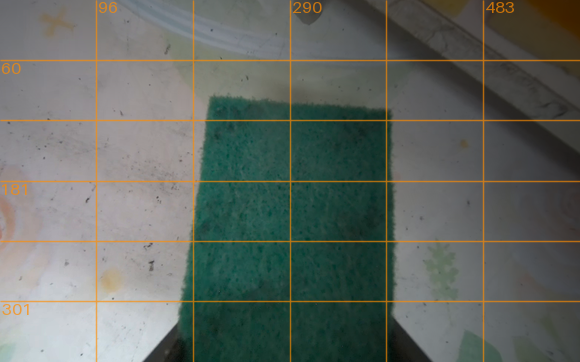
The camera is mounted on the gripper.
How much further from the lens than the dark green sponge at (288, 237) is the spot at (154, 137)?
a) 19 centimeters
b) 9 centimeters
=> b
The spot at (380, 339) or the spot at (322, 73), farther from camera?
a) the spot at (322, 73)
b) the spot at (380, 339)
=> a
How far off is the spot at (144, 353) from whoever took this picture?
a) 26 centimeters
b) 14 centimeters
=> b
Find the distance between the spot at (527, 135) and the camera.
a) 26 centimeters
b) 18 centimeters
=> b
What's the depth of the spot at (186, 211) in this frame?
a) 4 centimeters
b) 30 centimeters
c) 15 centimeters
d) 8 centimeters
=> c
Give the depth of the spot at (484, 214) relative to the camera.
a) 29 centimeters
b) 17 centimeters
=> b
